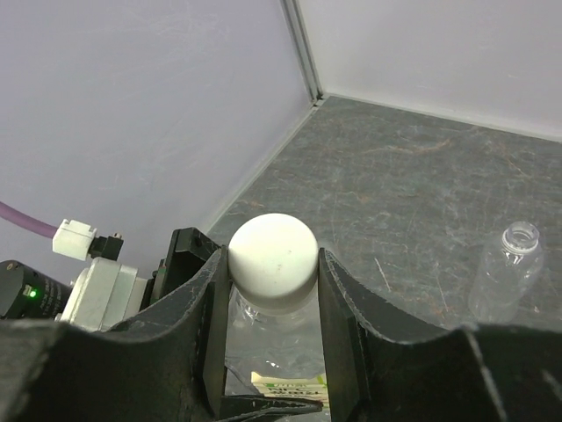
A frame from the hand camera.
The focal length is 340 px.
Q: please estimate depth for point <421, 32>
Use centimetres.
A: 67 cm.
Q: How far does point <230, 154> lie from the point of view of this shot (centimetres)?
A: 84 cm.
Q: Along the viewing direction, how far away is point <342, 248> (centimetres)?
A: 64 cm.
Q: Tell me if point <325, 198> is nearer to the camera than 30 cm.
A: Nope.
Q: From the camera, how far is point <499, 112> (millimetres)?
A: 688 mm.
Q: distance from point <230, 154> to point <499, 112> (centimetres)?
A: 59 cm.
